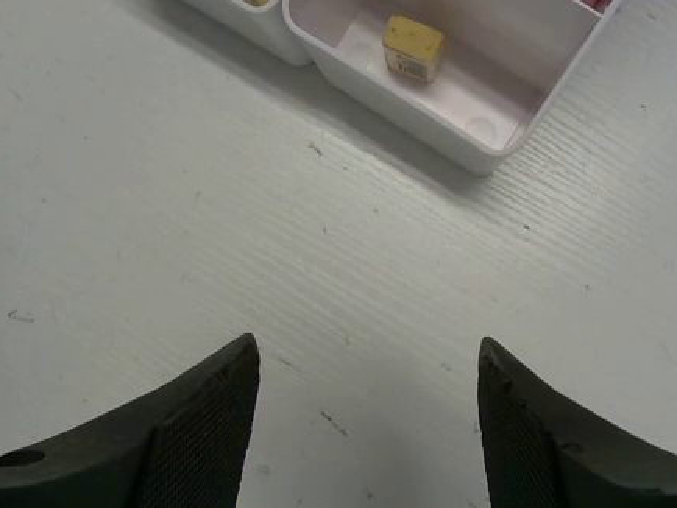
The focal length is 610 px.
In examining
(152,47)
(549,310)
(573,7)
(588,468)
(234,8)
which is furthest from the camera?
(152,47)

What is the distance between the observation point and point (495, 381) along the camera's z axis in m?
0.117

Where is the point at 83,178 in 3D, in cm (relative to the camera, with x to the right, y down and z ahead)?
(-11.9, -3.5, 29.8)

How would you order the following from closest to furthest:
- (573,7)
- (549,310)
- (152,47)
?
(573,7) < (549,310) < (152,47)

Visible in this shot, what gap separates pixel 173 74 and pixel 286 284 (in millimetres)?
110

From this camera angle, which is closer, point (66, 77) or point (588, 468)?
point (588, 468)

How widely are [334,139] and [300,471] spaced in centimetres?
15.4

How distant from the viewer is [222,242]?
28.8cm

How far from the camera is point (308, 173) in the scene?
0.282 m

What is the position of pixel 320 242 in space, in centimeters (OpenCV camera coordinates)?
(-0.8, -0.5, 28.1)

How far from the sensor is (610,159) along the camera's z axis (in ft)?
0.860

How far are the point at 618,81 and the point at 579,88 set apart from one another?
0.017 metres

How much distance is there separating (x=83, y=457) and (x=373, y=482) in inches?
8.70

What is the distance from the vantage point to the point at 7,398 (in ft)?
0.999

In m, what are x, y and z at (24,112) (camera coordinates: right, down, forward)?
(-0.147, -0.066, 0.302)

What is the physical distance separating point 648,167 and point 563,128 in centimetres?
4.1

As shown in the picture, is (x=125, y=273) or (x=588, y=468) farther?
(x=125, y=273)

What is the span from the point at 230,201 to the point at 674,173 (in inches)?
7.86

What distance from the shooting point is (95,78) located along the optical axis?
11.68 inches

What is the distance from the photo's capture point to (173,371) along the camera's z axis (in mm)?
292

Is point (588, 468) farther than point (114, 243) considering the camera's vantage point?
No

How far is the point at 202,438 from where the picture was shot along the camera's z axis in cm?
10.6

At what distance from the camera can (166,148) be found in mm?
292
